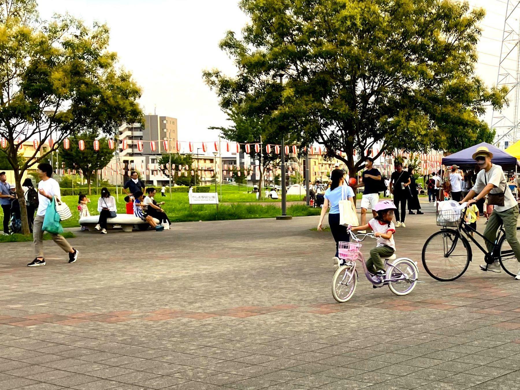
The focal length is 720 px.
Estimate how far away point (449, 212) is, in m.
9.688
